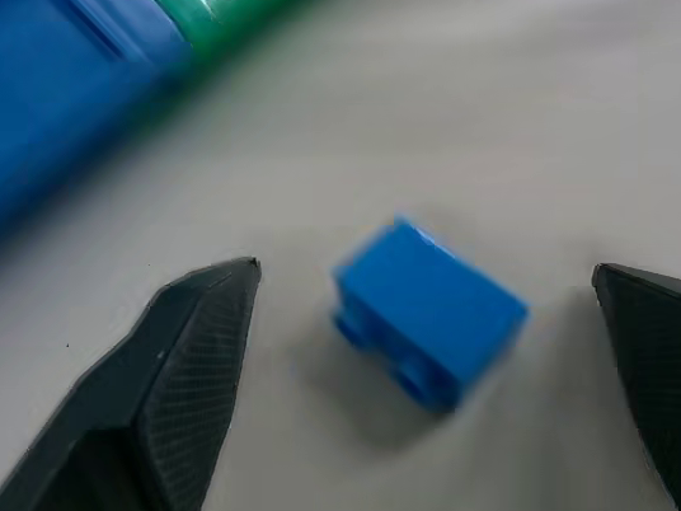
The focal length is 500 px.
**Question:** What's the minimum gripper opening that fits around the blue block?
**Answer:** 35 millimetres.

